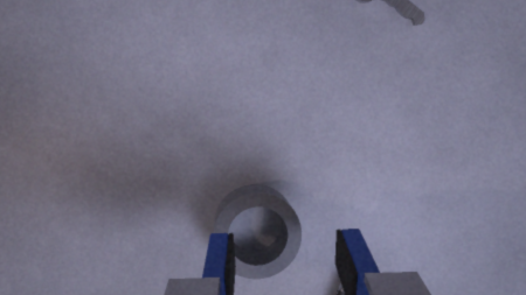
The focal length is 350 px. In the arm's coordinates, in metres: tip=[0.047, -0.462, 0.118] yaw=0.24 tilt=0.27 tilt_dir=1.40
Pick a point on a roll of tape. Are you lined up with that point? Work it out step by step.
Roll of tape: at (271, 253)
Where the gripper would land: (271, 218)
Error right in the picture ~ -0.002 m
Error up in the picture ~ -0.016 m
Picture right, in the arm's axes = (cos(yaw), sin(yaw)) = (cos(0.24), sin(0.24)) = (0.971, 0.238)
Picture up, in the arm's axes = (-sin(yaw), cos(yaw)) = (-0.238, 0.971)
Move = error right * picture right + error up * picture up = -0.002 * (0.971, 0.238) + (-0.016) * (-0.238, 0.971) = (0.002, -0.016) m
Goal = tip + move = (0.047, -0.462) + (0.002, -0.016) = (0.049, -0.478) m
Distance to move = sqrt(0.002**2 + (-0.016)**2) = 0.016 m
Lined up (within 0.02 m)? 0.016 < 0.02, so yes
